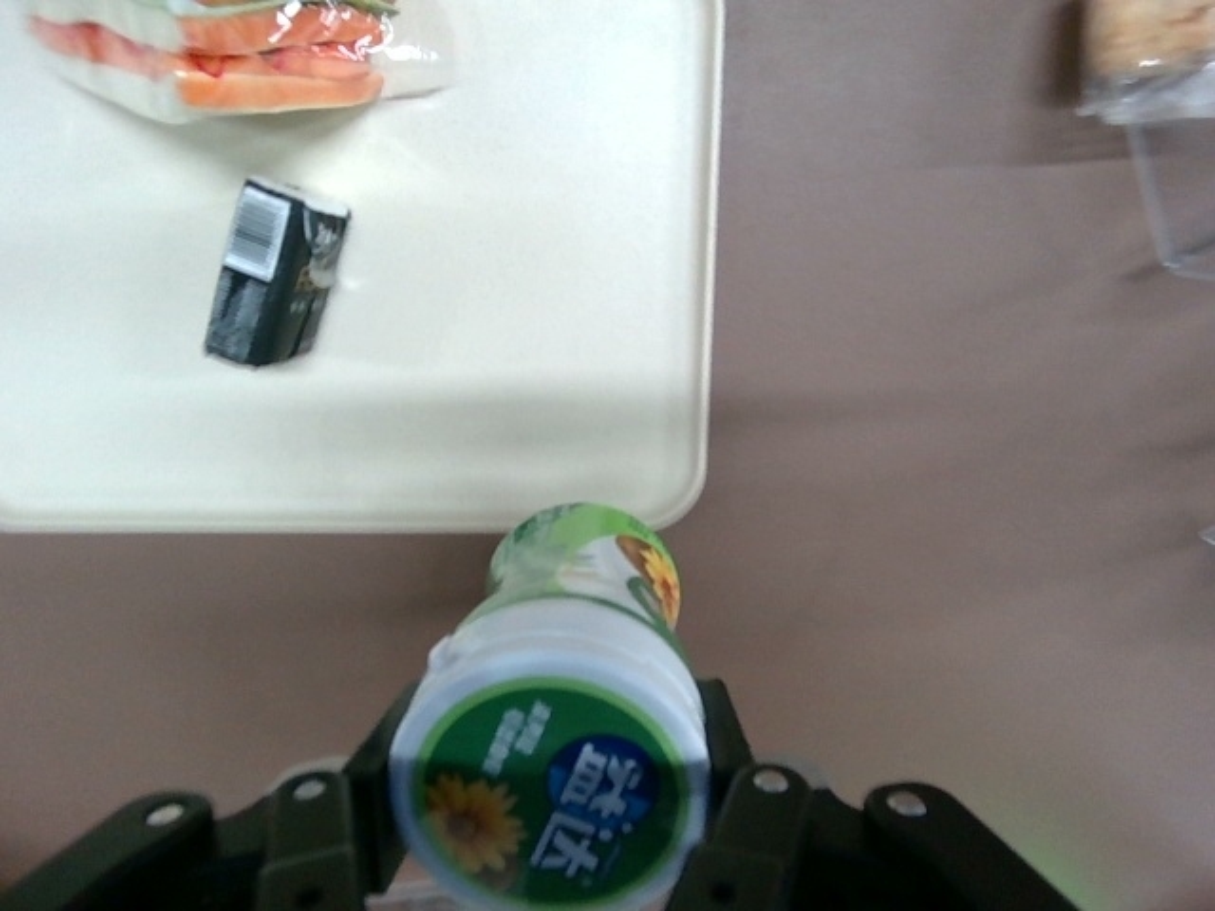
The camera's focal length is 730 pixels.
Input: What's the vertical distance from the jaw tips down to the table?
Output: 22.2 centimeters
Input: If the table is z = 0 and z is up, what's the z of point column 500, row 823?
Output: 25.4 centimeters
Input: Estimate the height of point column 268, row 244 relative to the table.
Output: 5.6 centimeters
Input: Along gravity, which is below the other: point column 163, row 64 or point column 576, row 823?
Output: point column 163, row 64
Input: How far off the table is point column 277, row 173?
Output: 0.0 centimeters
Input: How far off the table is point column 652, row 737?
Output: 25.3 centimeters
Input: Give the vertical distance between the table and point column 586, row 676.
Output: 25.1 centimeters
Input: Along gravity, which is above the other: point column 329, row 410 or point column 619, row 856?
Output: point column 619, row 856
